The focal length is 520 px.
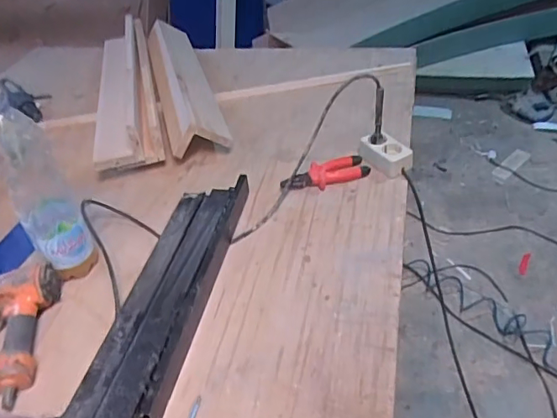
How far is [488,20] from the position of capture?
2435 millimetres

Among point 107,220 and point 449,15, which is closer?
point 107,220

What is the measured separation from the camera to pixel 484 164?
2.17 m

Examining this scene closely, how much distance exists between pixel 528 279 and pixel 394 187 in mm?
1014

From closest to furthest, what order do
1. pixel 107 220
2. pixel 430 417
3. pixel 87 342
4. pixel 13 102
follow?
pixel 87 342 < pixel 107 220 < pixel 13 102 < pixel 430 417

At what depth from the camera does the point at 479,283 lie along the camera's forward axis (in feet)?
5.70

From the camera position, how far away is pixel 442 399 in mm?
1483

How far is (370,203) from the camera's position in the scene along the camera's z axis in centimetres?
93.8

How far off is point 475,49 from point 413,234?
3.803 ft

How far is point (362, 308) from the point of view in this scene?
765mm

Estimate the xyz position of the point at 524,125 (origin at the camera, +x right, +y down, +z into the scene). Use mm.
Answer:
(1098, -374, 2313)

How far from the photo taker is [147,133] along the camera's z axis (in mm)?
1013

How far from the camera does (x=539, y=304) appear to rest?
162.7 centimetres

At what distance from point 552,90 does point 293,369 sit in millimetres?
2212

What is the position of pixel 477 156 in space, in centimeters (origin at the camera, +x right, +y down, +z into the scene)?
(85.4, -22.6, 222.4)

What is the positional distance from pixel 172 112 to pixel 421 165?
139.9cm

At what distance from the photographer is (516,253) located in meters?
1.82

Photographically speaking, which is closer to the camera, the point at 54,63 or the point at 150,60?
the point at 150,60

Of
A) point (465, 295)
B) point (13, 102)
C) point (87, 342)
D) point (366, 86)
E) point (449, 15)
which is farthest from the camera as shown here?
point (449, 15)

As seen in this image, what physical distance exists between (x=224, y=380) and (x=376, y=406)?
20.1cm

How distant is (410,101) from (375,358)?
26.38 inches

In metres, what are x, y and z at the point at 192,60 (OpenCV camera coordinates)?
(-0.222, -0.385, 1.335)

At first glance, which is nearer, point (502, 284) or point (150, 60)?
point (150, 60)
